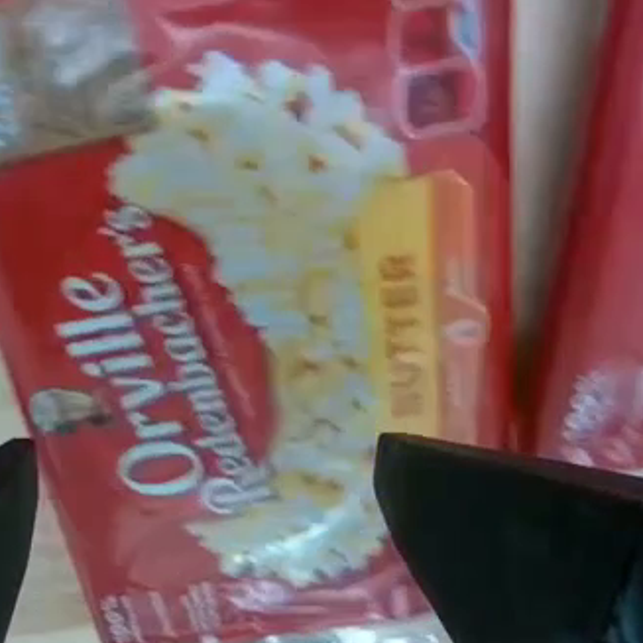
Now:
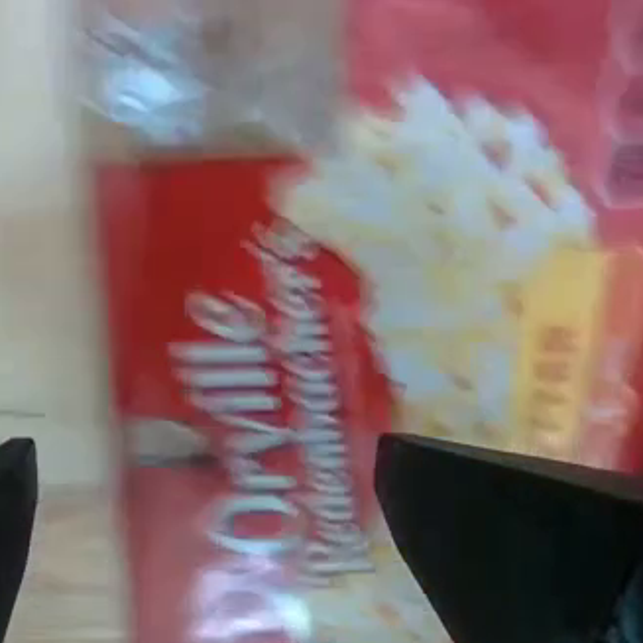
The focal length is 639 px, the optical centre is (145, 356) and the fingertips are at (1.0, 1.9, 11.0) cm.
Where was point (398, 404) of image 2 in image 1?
[263, 347]
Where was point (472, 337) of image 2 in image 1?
[316, 276]
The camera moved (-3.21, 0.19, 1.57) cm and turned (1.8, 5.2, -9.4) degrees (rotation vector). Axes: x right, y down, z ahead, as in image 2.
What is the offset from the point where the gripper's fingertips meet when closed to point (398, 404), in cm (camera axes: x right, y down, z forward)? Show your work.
Match in image 1: (263, 347)
Lens distortion: small
Without the rotation = (263, 347) rotated by (-1.8, -5.2, 9.4) degrees = (202, 381)
Disparity in x = 202 - 398 = -196 px
Pixels from centre = 202 - 145 = 57 px
Depth = (focal length · move right - pixels from centre · move ahead) / disparity = (639 · (-3.21) - 57 · 1.57) / (-196) = (-2051.19 - 89.49) / (-196) = -2140.68 / (-196) = 10.9 cm
Right of the camera = (x - centre x) · depth / focal length = (398 - 145) · 10.9 / 639 = 4.3 cm
Down from the camera = (y - centre y) · depth / focal length = (404 - 356) · 10.9 / 639 = 0.8 cm
From the fingertips = (right, down, depth) - fingertips = (4.3, 0.8, 10.9) - (1.0, 1.9, 11.0) = (3.3, -1.1, -0.1) cm
Would the fingertips close on that exact spot? maybe
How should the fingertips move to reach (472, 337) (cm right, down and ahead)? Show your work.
Match in image 1: (316, 276)
Lens distortion: small
Without the rotation = (316, 276) rotated by (-1.8, -5.2, 9.4) degrees = (264, 321)
Disparity in x = 264 - 472 = -208 px
Pixels from centre = 264 - 145 = 119 px
Depth = (focal length · move right - pixels from centre · move ahead) / disparity = (639 · (-3.21) - 119 · 1.57) / (-208) = (-2051.19 - 186.83) / (-208) = -2238.02 / (-208) = 10.8 cm
Right of the camera = (x - centre x) · depth / focal length = (472 - 145) · 10.8 / 639 = 5.5 cm
Down from the camera = (y - centre y) · depth / focal length = (337 - 356) · 10.8 / 639 = -0.3 cm
From the fingertips = (right, down, depth) - fingertips = (5.5, -0.3, 10.8) - (1.0, 1.9, 11.0) = (4.5, -2.2, -0.2) cm
Would the fingertips close on that exact spot? no
